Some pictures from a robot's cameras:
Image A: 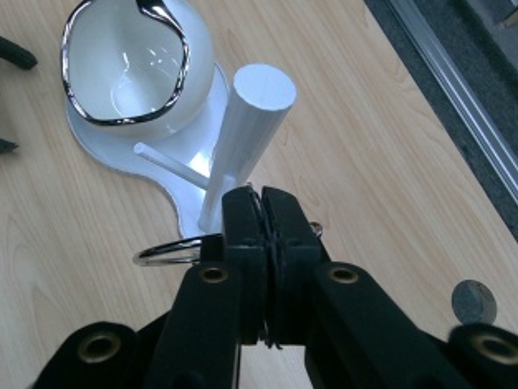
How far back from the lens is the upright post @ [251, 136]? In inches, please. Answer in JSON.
{"estimate_in": 4.8}
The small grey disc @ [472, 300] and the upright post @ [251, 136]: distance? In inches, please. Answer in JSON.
{"estimate_in": 14.9}
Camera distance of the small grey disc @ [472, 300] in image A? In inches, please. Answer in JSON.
{"estimate_in": 15.6}
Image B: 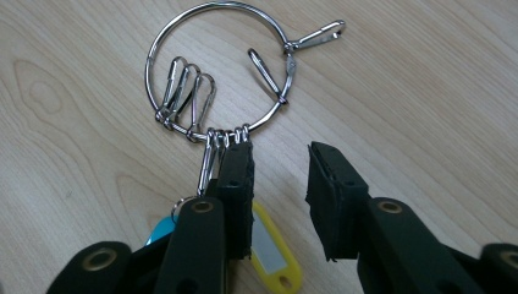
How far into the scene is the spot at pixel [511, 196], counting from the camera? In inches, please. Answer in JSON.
{"estimate_in": 5.3}
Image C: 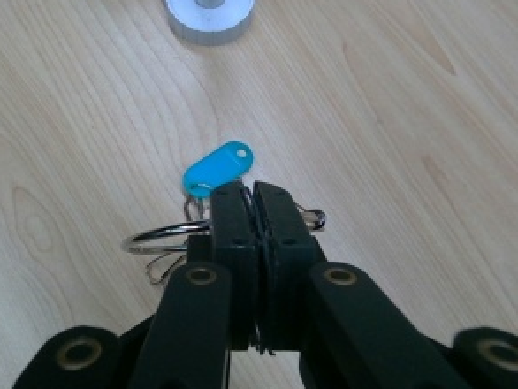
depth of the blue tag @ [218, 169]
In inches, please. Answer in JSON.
{"estimate_in": 9.1}
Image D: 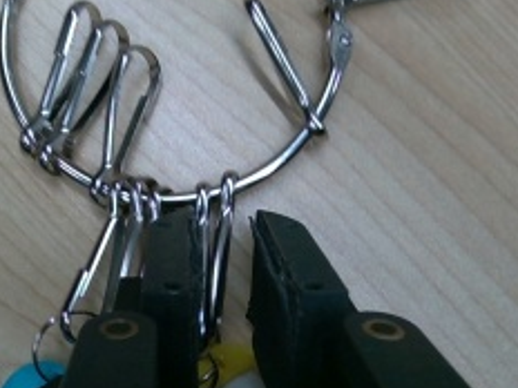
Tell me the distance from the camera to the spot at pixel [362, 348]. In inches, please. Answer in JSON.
{"estimate_in": 2.6}
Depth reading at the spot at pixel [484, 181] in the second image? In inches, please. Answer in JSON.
{"estimate_in": 5.4}
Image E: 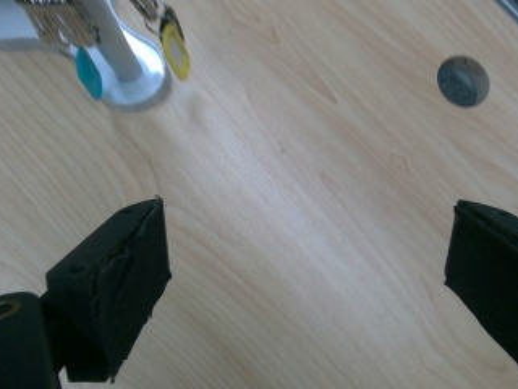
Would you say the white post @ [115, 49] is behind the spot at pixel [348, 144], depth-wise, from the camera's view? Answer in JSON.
{"estimate": false}
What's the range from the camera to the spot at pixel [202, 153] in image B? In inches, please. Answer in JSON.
{"estimate_in": 5.6}
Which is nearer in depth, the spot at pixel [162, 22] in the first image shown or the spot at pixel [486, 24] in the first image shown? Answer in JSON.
{"estimate": "spot at pixel [162, 22] in the first image shown"}
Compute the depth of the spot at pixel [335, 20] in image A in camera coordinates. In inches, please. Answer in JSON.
{"estimate_in": 17.5}
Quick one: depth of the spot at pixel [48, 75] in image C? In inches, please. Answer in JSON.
{"estimate_in": 9.1}
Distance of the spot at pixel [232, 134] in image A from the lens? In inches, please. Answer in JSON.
{"estimate_in": 5.0}
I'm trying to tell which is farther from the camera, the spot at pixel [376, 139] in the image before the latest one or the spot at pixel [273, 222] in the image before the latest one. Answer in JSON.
{"estimate": "spot at pixel [376, 139] in the image before the latest one"}
